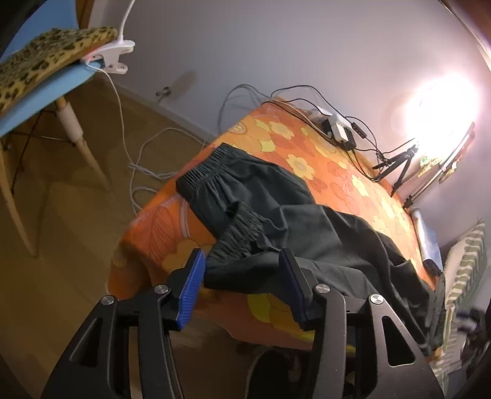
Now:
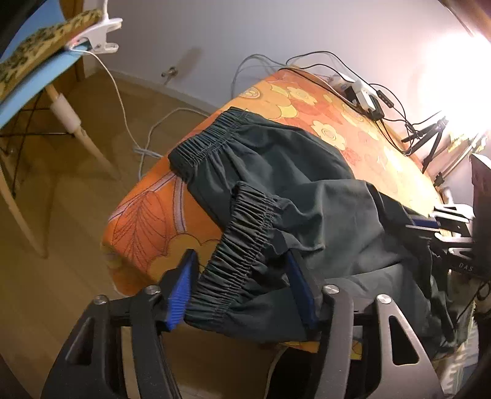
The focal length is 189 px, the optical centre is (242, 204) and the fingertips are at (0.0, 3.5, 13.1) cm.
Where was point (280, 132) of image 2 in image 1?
[259, 167]
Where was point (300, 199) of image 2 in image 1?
[273, 218]
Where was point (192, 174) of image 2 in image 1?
[194, 196]
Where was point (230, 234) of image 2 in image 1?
[224, 240]
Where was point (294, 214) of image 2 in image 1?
[271, 228]
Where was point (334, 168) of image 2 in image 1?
[298, 196]
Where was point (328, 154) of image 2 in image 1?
[295, 185]
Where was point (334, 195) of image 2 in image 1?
[294, 216]
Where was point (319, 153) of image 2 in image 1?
[287, 184]
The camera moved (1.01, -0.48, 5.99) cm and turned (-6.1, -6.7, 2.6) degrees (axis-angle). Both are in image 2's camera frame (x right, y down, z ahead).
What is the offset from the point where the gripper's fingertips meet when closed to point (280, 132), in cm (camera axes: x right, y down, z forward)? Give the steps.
Same point in image 1: (259, 167)
Lens distortion: too large to triangulate
Depth by eye: about 18.4 cm
Right of the camera: about 3.9 cm
Down from the camera: about -7.4 cm
Offset = (right, down, depth) - fingertips = (3.9, -7.4, 18.4) - (0.0, 3.5, 13.1) = (3.9, -10.9, 5.3) cm
Between the fingers? no
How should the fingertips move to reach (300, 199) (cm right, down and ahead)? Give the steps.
Same point in image 1: (273, 218)
Lens distortion: small
Corrected for the turn = (273, 218) rotated by (6.1, 6.7, -2.6) degrees = (296, 196)
Shift in x = 296 - 300 = -4 px, too small to triangulate
Depth by eye: about 14.0 cm
Right of the camera: about 4.5 cm
Down from the camera: about -0.3 cm
Offset = (right, down, depth) - fingertips = (4.5, -0.3, 14.0) - (0.0, 3.5, 13.1) = (4.5, -3.8, 0.9) cm
Between the fingers? no
